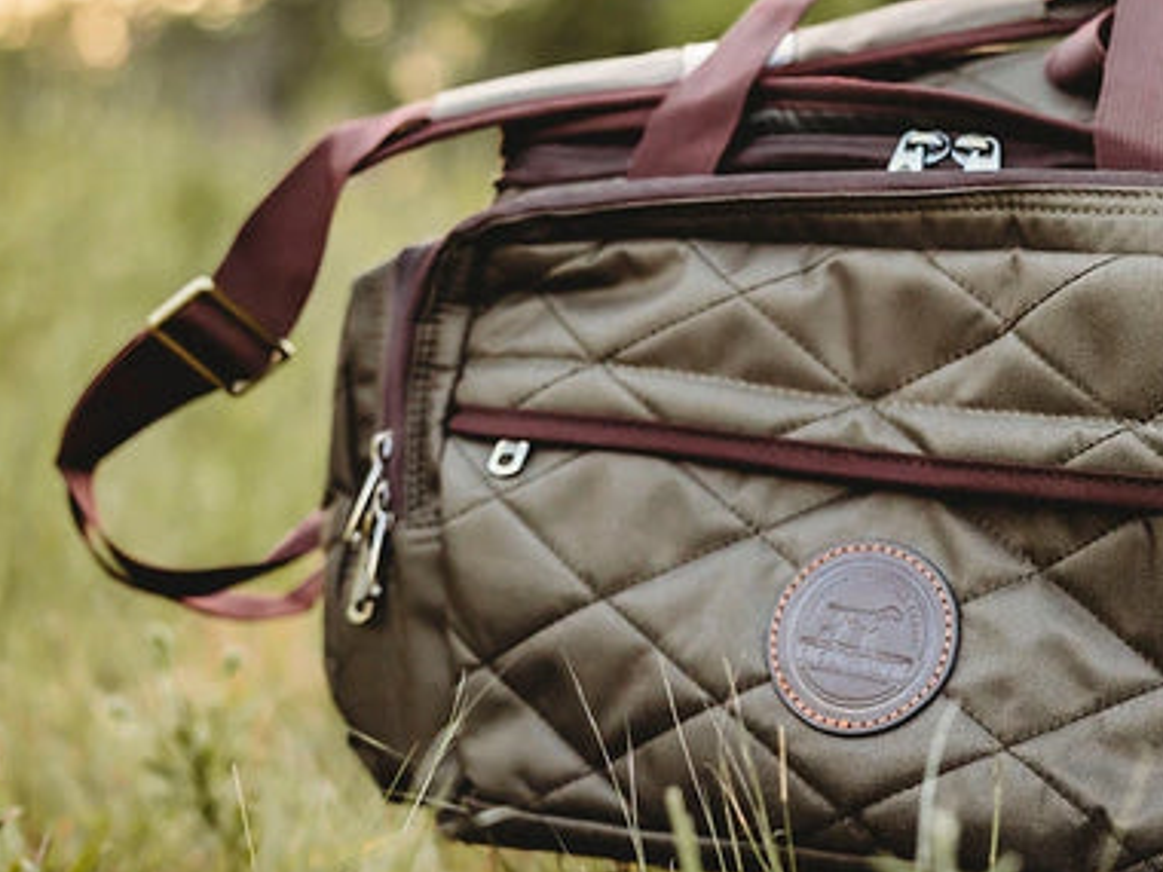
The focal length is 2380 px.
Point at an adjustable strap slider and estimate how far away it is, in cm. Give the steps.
Position in the image: (218, 338)
Opposite edges: (163, 304), (270, 368)
Size in the image = √((270 − 163)² + (368 − 304)²) = 125 px
Physical size ≈ 4.4 cm
Distance = focal length × physical size / size in the image = 2380 × 4.4 / 125 = 83.8 cm
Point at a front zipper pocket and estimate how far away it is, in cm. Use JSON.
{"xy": [928, 509], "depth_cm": 71.8}
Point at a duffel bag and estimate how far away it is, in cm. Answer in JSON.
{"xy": [1026, 439], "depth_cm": 70.4}
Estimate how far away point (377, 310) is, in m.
0.824
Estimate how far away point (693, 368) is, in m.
0.758
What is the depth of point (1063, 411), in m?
0.703
